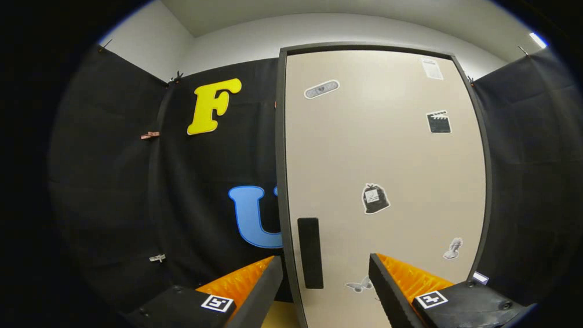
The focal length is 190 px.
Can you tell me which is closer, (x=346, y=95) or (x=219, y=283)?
(x=219, y=283)

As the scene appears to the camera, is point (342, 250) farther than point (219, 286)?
Yes

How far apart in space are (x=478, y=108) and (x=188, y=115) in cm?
103.1

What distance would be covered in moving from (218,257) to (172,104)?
856 millimetres

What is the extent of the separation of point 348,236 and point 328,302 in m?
0.158

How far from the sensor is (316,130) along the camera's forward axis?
284 millimetres

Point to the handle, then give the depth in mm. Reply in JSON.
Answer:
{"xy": [310, 253], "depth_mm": 259}

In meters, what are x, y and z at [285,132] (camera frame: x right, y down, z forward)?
(-0.010, -0.057, 0.297)

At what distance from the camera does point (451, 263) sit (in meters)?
0.192

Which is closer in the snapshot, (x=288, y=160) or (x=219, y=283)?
(x=219, y=283)

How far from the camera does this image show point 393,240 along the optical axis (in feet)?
0.761

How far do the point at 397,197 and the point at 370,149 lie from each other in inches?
3.57

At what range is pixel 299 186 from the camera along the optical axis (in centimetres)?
28.0

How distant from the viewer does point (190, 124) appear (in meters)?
0.785

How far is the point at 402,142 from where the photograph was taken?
24.6cm

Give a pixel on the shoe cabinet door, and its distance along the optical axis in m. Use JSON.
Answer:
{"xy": [383, 157], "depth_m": 0.251}

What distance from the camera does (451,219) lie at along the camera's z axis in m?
0.208

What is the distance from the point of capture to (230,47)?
88.8 cm

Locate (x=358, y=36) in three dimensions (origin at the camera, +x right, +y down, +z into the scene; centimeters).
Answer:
(33.7, -87.8, 82.0)
